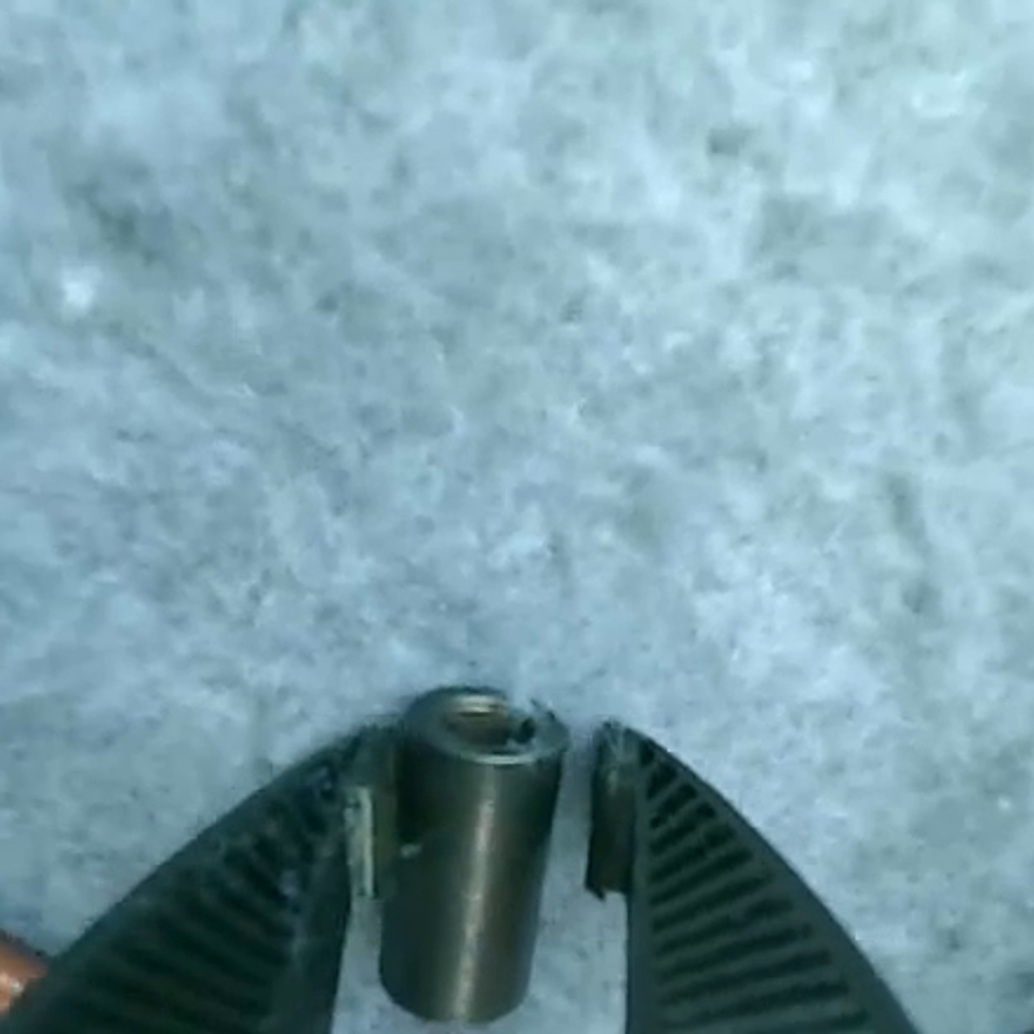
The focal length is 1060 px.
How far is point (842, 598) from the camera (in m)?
0.118
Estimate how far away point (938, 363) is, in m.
0.111
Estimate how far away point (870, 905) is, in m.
0.130
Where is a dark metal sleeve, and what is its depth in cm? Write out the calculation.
Pixel: (478, 757)
Opposite edges: (436, 1017), (488, 692)
Span in the image = √((488 − 436)² + (1017 − 692)²) = 329 px
True span ≈ 3.5 cm
Depth = focal length × true span / span in the image = 1060 × 3.5 / 329 = 11.3 cm
